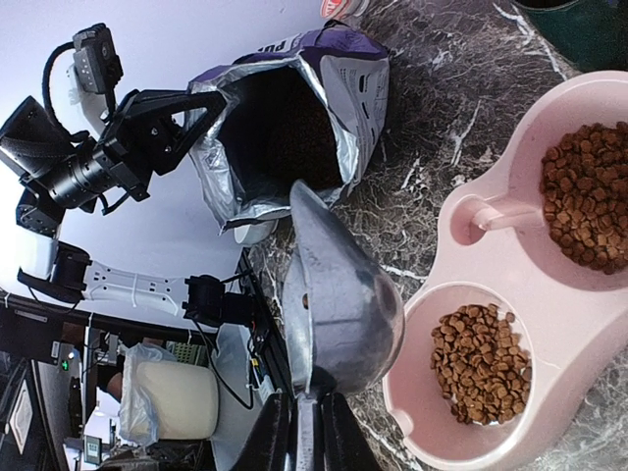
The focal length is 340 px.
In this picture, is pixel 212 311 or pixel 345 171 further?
pixel 212 311

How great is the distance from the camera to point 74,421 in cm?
376.9

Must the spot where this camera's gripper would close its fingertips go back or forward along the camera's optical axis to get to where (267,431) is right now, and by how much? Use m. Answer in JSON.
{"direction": "back", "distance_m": 0.025}

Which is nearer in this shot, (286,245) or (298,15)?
(286,245)

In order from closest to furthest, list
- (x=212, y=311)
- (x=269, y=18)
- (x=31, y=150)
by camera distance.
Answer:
(x=31, y=150) < (x=212, y=311) < (x=269, y=18)

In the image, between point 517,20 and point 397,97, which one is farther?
point 397,97

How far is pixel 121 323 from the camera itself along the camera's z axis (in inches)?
30.99

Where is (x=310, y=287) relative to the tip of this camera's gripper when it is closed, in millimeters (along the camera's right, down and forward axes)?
(1, -38, 1)

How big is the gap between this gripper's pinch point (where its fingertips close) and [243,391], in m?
0.622

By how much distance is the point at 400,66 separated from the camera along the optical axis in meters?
0.398

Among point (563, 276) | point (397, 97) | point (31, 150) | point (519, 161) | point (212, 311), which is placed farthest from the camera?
point (212, 311)

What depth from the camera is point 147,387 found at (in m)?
0.689

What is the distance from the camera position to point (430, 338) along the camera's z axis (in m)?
0.254

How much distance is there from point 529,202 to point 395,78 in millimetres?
288

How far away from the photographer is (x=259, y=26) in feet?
2.107

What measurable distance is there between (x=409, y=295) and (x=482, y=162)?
144mm

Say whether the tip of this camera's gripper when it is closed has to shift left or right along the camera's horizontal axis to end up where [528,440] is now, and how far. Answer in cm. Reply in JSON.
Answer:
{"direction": "right", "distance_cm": 12.7}

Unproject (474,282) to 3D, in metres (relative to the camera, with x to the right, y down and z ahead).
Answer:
(0.109, 0.029, 0.196)

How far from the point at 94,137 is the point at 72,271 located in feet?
1.174

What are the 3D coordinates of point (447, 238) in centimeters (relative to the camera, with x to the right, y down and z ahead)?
(10.2, 0.2, 22.5)

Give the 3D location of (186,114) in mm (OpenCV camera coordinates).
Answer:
(-100, -104, 262)

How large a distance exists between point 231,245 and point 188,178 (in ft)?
0.677

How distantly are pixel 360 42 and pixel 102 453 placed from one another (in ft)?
12.419

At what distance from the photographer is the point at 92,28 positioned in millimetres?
185

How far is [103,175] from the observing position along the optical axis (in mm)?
266

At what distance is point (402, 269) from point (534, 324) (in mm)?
182

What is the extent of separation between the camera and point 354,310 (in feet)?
0.301
